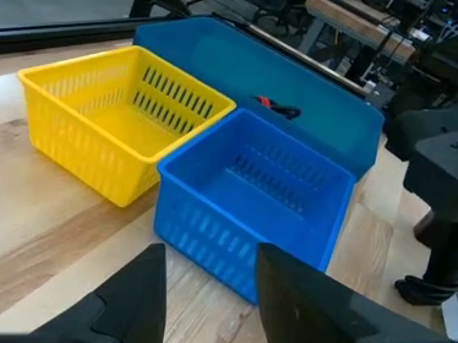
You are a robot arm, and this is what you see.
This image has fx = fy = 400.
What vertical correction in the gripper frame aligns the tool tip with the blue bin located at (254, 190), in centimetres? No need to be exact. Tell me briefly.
Go 6 centimetres down.
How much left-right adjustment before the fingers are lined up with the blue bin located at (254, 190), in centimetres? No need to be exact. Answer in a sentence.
The off-center distance of the blue bin located at (254, 190) from the gripper centerline is 6 centimetres right.
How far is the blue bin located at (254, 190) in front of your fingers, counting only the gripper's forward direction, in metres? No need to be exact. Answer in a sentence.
The forward distance from the fingertips along the tool axis to the blue bin located at (254, 190) is 0.24 metres.
